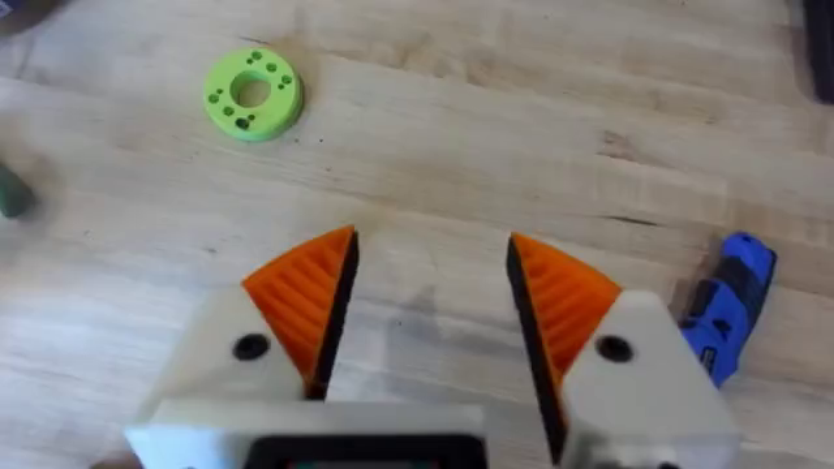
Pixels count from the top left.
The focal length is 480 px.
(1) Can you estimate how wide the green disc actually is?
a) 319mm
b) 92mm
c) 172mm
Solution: b
